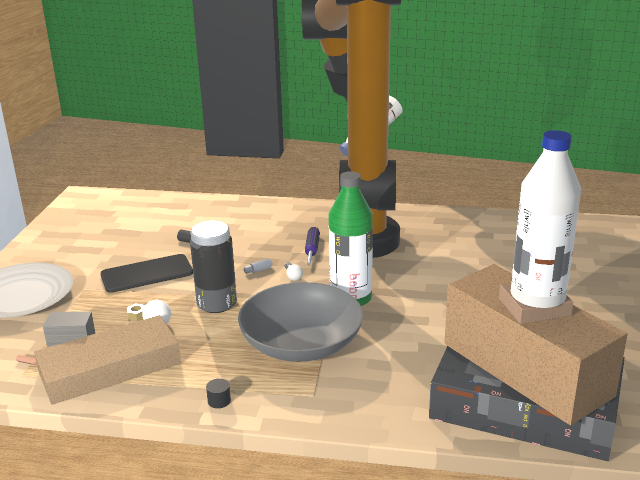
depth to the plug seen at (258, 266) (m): 1.38
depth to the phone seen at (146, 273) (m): 1.38
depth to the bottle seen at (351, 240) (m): 1.23
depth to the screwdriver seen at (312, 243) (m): 1.44
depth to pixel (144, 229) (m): 1.54
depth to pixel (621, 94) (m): 3.66
